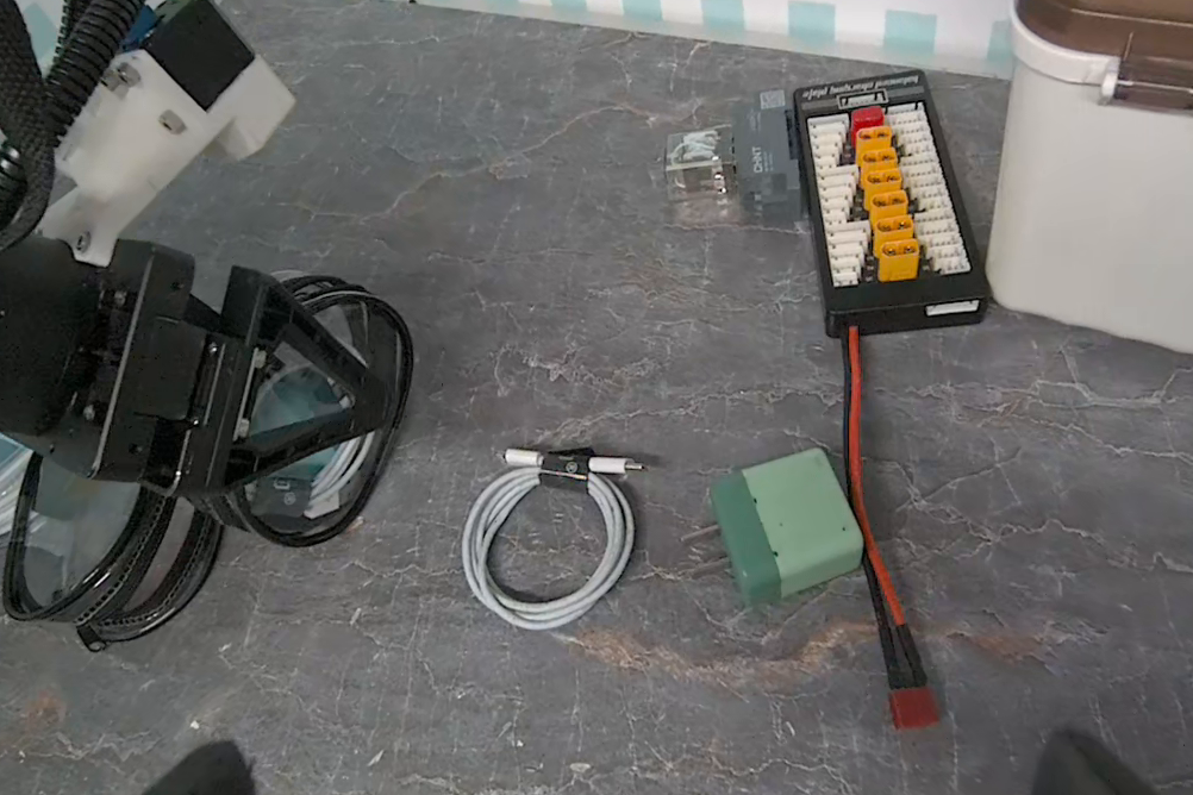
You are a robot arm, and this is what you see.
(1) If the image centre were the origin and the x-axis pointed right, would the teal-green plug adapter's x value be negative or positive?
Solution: Positive.
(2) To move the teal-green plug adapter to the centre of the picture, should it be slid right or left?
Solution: Left.
